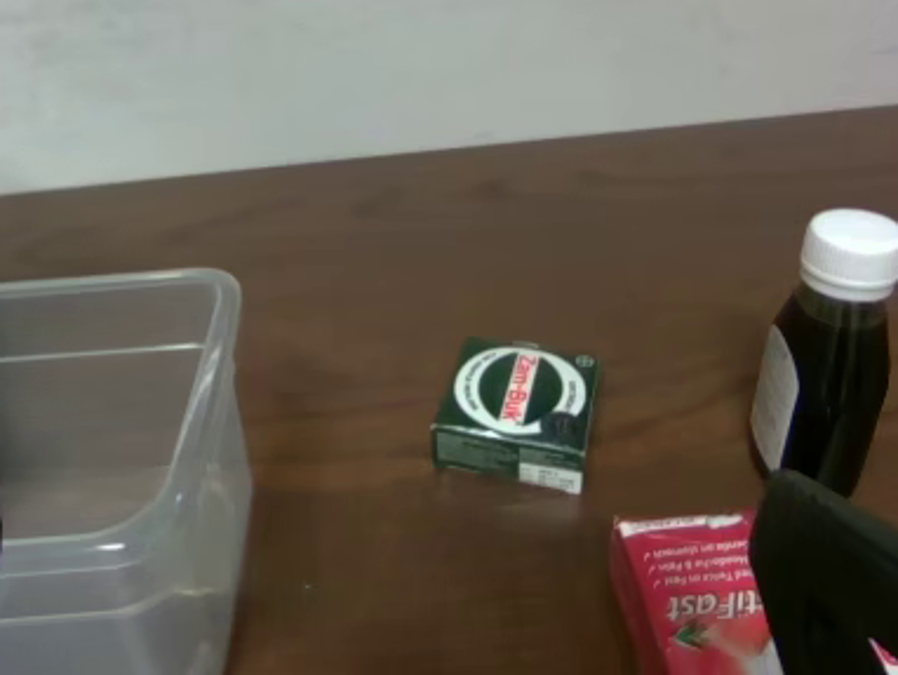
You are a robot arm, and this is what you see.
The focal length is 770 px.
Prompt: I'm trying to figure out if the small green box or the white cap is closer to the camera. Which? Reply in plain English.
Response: The white cap is nearer.

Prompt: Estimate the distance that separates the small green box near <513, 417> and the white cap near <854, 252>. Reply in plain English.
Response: Somewhere around 13.8 centimetres.

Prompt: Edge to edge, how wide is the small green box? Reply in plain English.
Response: That'd be about 5.9 centimetres.

